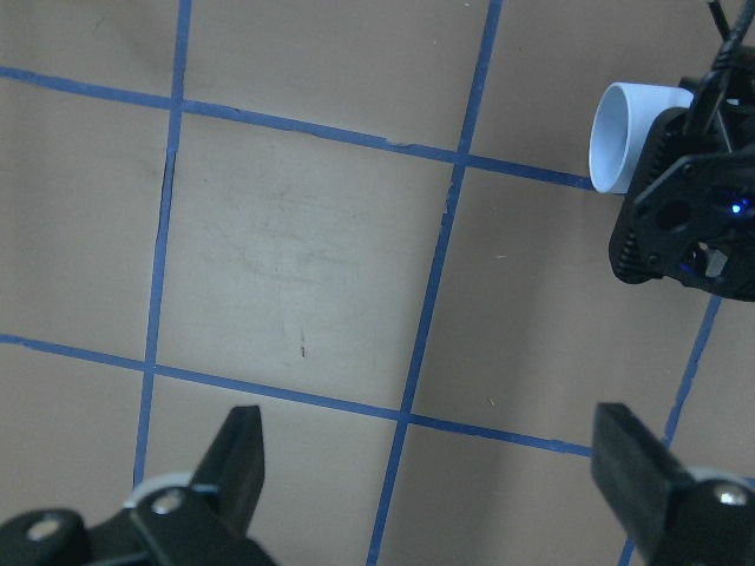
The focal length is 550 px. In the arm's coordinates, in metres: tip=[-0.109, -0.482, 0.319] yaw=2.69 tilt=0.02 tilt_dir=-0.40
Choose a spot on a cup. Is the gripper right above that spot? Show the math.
Cup: pixel (630, 106)
Going straight down, the gripper lands at: (416, 249)
Gap right in the picture ~ 0.138 m
Gap up in the picture ~ 0.106 m
Picture right, in the arm's axes = (cos(yaw), sin(yaw)) = (cos(2.69), sin(2.69)) = (-0.900, 0.436)
Picture up, in the arm's axes = (-sin(yaw), cos(yaw)) = (-0.436, -0.900)
Move = gap right * picture right + gap up * picture up = 0.138 * (-0.900, 0.436) + 0.106 * (-0.436, -0.900) = (-0.170, -0.035) m
Goal = tip + move = (-0.109, -0.482) + (-0.170, -0.035) = (-0.279, -0.517) m
Length of the move = sqrt((-0.170)**2 + (-0.035)**2) = 0.174 m
Lined up (within 0.02 m)? 0.174 >= 0.02, so no
